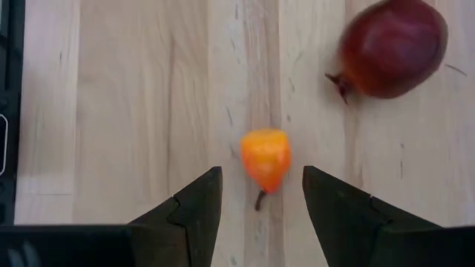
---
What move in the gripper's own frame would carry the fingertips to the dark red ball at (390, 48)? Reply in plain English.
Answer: To get to the dark red ball at (390, 48): 0.056 m to the right, 0.054 m up and 0.015 m forward.
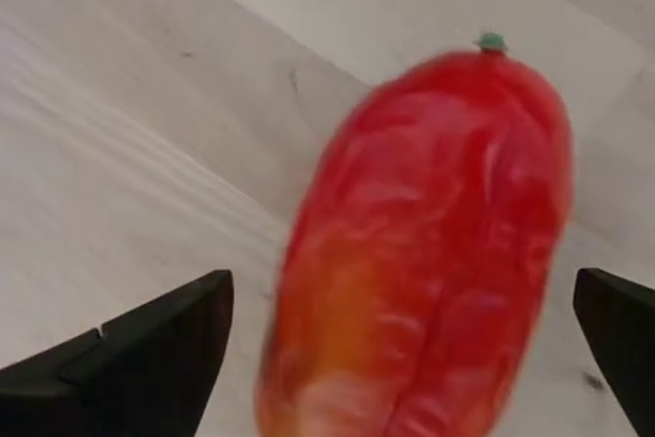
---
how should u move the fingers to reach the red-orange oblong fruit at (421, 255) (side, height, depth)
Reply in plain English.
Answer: 0.000 m to the right, 0.019 m up and 0.022 m back, relative to the hand.
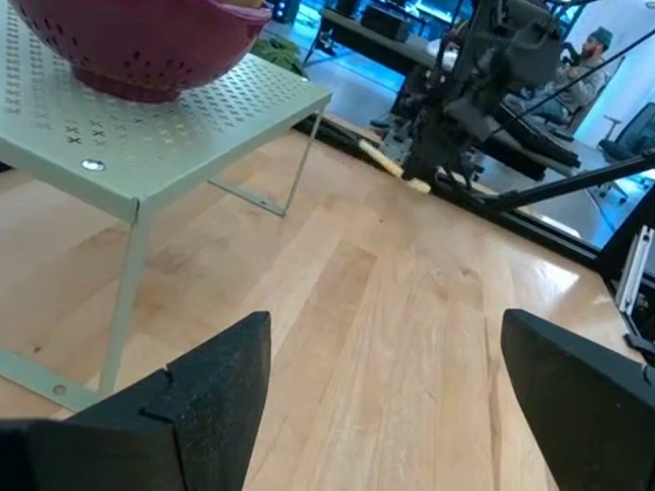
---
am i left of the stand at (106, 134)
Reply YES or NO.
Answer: NO
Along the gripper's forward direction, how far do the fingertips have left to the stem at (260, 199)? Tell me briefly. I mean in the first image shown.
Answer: Approximately 0.026 m.
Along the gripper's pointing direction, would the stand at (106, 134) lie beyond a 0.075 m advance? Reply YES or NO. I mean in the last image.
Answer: YES
